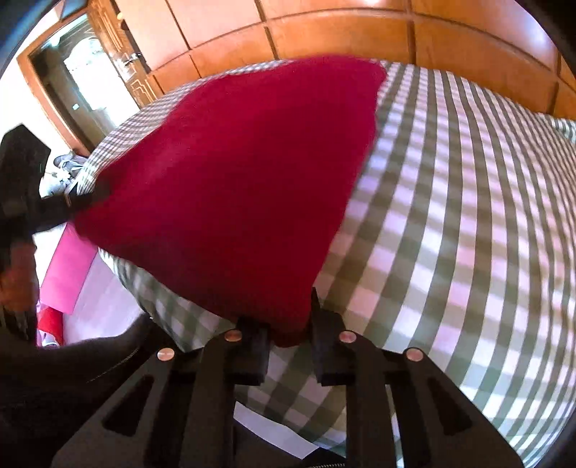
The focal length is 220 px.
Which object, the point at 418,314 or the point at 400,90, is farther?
the point at 400,90

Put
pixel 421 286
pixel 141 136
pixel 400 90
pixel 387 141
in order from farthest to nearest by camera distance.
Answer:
1. pixel 141 136
2. pixel 400 90
3. pixel 387 141
4. pixel 421 286

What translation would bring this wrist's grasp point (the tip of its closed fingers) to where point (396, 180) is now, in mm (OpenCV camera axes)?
(82, -85, 22)

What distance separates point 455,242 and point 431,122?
0.16 m

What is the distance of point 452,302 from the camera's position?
9.7 cm

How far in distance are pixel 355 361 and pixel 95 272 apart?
168.7cm

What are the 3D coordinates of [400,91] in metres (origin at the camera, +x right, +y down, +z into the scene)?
(0.161, -0.215, 0.234)

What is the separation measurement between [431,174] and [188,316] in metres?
0.21

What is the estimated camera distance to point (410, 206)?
0.14 metres

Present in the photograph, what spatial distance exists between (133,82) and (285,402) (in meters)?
2.54

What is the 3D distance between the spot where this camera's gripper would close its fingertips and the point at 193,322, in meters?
0.07

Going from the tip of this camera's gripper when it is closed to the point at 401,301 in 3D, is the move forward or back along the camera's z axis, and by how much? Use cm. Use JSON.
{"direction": "back", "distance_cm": 2.2}

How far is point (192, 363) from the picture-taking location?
6.6 cm

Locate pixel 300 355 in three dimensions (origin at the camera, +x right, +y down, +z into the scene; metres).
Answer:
(0.007, 0.059, 0.107)

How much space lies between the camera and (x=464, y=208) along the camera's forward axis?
0.12 metres

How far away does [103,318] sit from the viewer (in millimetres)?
889

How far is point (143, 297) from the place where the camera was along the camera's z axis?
0.538ft

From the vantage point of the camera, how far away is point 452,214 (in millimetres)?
125

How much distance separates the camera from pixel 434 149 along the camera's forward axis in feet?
0.53

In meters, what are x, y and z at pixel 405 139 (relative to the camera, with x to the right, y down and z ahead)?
(0.113, -0.099, 0.176)

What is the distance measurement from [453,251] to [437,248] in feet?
0.04

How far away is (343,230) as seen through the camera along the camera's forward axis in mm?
140

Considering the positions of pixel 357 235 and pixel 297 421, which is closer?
pixel 297 421

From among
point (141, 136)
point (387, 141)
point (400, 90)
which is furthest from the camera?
point (141, 136)

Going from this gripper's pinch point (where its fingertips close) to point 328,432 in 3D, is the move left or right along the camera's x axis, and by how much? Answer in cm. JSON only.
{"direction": "right", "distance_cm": 2.0}

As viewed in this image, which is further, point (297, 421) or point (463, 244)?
point (463, 244)

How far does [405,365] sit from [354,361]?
0.02 metres
